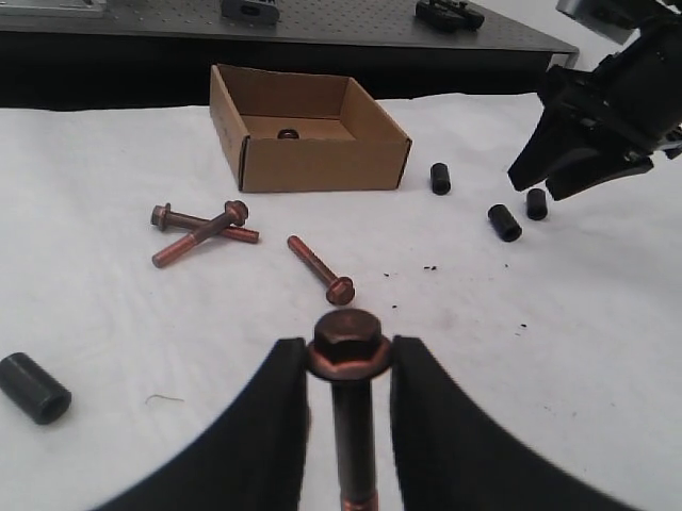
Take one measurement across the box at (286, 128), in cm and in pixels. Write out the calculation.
True size ≈ 16.6 cm
Endpoints: (216, 128), (400, 128)
Apparent size = 400 − 216 = 184 px
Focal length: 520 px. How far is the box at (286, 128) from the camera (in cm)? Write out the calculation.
Distance from the camera = focal length × true size / apparent size = 520 × 16.6 / 184 = 46.9 cm
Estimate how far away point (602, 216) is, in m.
0.512
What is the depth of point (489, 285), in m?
0.385
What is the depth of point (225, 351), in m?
0.289
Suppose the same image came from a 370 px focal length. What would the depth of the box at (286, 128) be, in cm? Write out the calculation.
Distance from the camera = focal length × true size / apparent size = 370 × 16.6 / 184 = 33.4 cm
